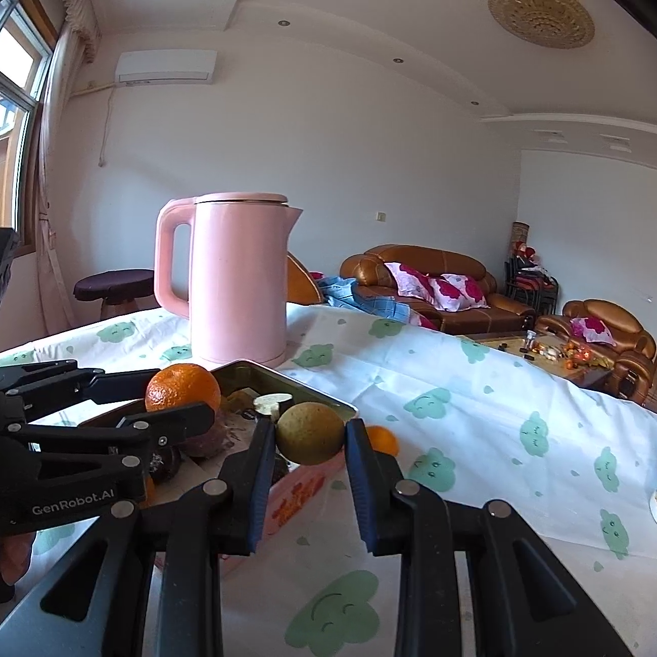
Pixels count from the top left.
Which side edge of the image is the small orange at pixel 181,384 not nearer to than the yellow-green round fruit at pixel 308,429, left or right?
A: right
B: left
A: right

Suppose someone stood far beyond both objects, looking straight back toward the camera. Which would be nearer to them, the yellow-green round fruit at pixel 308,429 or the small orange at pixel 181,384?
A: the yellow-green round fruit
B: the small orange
B: the small orange

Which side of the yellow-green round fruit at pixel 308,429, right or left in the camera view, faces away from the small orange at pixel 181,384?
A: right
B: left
A: right

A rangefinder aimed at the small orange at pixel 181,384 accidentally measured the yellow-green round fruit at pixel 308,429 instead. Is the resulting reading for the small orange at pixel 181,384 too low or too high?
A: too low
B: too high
A: too low

